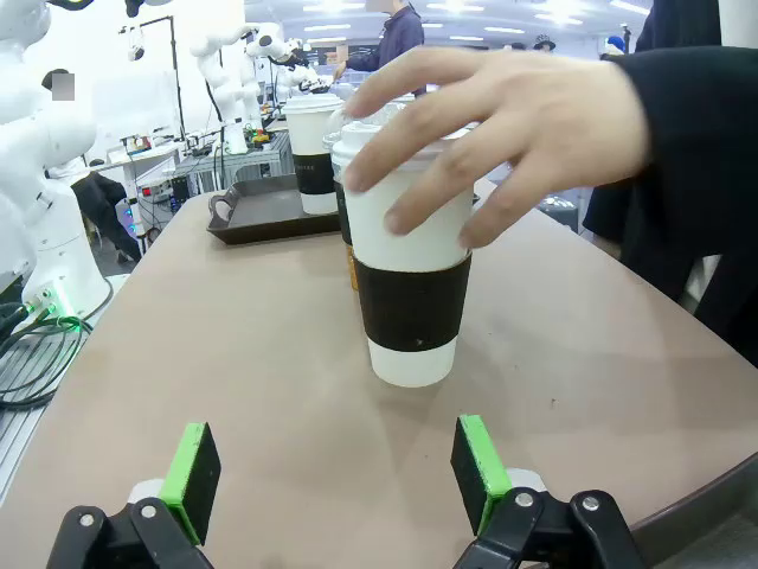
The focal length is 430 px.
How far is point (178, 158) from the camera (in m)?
2.346
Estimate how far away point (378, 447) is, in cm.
24.7
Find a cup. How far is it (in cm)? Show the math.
Location: (411, 275)
Opposite edges: (355, 268), (469, 255)
Apparent size = sqrt((469 - 355)^2 + (268 - 255)^2) = 115 px
Physical size ≈ 7.1 cm
Distance from the camera = focal length * physical size / apparent size = 430 * 7.1 / 115 = 26.5 cm
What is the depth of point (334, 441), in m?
0.252
